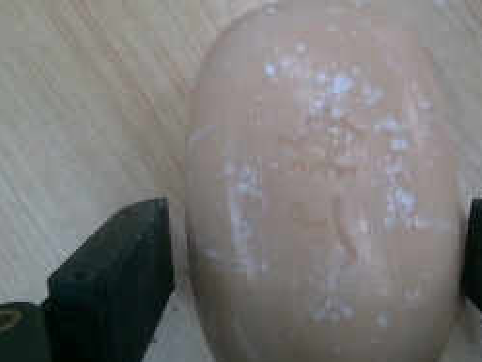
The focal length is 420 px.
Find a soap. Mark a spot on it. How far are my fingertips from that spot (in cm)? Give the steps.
Where the fingertips would meet: at (318, 226), depth ~ 11.2 cm
Soap: at (323, 228), depth ~ 7.0 cm
Ahead = object depth - fingertip depth = 7.0 - 11.2 = -4.2 cm
Right of the fingertips ~ -0.2 cm
Down from the fingertips ~ -0.2 cm
Straight-line distance = sqrt(ahead**2 + right**2 + down**2) = sqrt((-4.2)**2 + (-0.2)**2 + (-0.2)**2) = 4.2 cm
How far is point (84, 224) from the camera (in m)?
0.111
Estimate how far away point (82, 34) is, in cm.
11.7
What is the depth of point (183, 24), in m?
0.116
